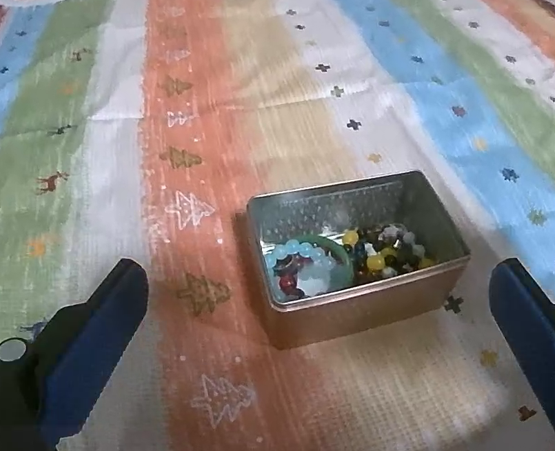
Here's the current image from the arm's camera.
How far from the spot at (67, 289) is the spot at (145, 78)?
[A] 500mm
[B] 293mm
[B] 293mm

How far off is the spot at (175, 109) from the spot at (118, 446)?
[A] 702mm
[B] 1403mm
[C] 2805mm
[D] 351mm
[D] 351mm

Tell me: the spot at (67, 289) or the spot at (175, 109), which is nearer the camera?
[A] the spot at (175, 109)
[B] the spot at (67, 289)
[B] the spot at (67, 289)

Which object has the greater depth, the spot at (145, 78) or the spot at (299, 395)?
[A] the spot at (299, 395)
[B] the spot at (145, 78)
[B] the spot at (145, 78)

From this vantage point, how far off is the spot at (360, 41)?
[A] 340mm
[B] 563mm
[B] 563mm

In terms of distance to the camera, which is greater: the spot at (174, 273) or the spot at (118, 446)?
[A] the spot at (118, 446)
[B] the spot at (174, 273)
[B] the spot at (174, 273)

